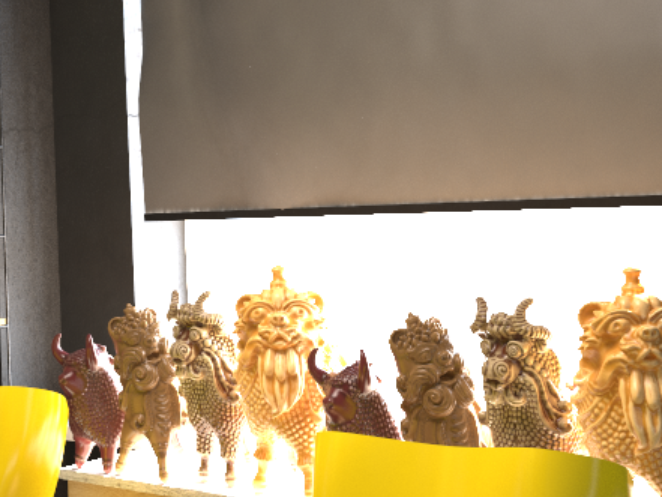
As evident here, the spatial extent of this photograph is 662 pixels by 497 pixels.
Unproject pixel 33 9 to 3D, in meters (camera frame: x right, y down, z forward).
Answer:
(-1.18, -0.95, 5.18)

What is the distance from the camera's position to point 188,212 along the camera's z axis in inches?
190

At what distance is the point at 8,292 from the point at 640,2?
2591 mm

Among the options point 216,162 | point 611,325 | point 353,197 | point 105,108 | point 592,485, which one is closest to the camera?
point 592,485

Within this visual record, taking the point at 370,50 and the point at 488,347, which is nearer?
the point at 488,347

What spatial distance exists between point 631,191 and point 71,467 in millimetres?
1979

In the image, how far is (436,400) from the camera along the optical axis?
11.1 ft

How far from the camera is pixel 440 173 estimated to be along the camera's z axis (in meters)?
4.12

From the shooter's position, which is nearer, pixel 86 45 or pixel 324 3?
pixel 324 3

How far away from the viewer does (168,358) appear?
4.11 meters

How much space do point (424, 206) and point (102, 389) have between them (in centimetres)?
116

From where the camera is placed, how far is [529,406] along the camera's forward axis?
3.28 metres

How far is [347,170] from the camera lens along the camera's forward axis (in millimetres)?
4347

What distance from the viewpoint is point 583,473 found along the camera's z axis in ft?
8.20

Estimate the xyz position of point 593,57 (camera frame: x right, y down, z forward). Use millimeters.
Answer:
(742, -540, 3761)

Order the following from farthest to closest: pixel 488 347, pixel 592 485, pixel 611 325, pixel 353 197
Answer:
pixel 353 197, pixel 488 347, pixel 611 325, pixel 592 485

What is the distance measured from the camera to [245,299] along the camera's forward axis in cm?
378

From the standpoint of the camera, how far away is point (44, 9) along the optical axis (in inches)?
206

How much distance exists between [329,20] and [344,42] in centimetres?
10

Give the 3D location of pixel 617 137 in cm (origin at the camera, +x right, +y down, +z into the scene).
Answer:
(80, -31, 374)

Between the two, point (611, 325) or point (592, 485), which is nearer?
point (592, 485)

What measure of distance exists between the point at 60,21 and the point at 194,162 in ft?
3.07

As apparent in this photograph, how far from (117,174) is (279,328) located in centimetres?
163
